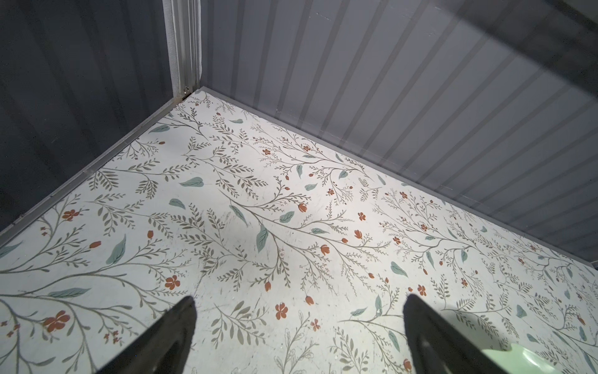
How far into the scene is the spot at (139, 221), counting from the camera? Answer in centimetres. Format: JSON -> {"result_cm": 25.8}
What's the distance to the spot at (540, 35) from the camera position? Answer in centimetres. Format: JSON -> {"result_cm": 32.0}
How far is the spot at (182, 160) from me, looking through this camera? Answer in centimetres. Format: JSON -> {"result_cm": 32.9}
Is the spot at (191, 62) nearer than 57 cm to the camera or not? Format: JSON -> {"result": true}
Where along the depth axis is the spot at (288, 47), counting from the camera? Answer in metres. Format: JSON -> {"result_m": 0.405}
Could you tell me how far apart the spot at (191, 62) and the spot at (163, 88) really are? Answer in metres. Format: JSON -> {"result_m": 0.079}
